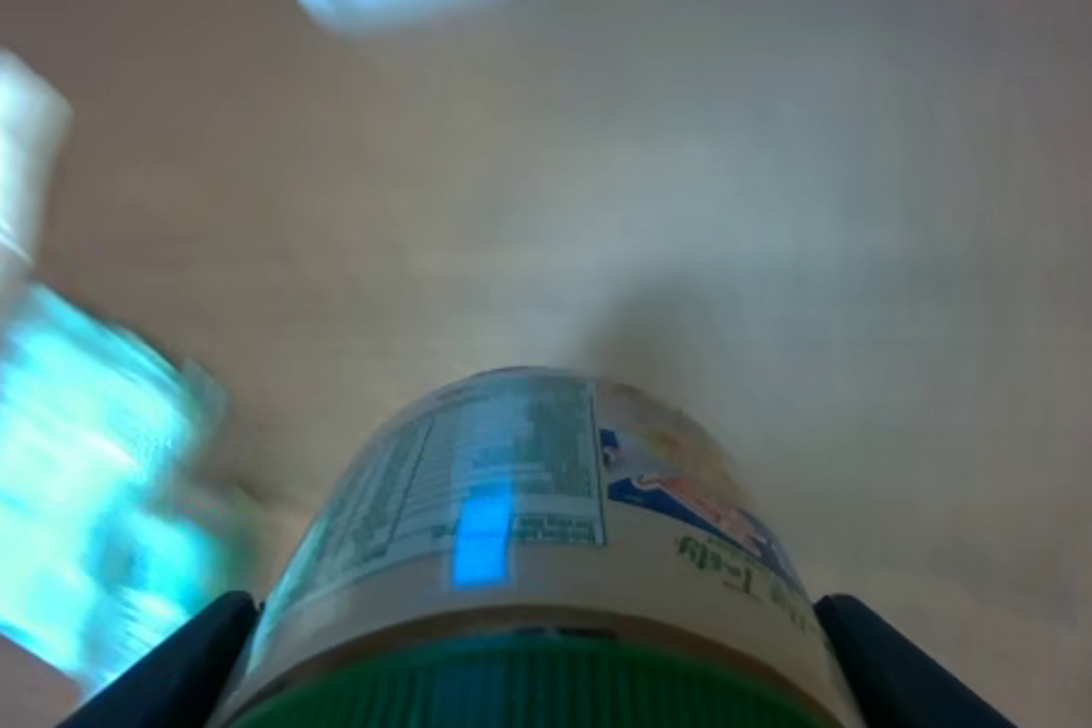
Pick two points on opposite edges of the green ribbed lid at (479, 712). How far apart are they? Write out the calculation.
Physical size ≈ 4.6 cm
Edge pixels: (249, 712), (811, 712)
Size in the image = 811 − 249 = 562 px
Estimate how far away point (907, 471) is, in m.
0.282
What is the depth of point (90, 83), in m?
0.321
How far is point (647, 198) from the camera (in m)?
0.292
